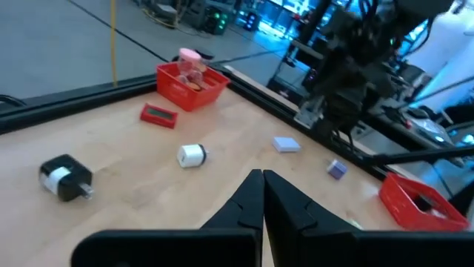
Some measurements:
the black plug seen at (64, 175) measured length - 58 mm.
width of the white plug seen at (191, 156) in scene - 44 mm.
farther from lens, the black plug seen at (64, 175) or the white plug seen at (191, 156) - The white plug.
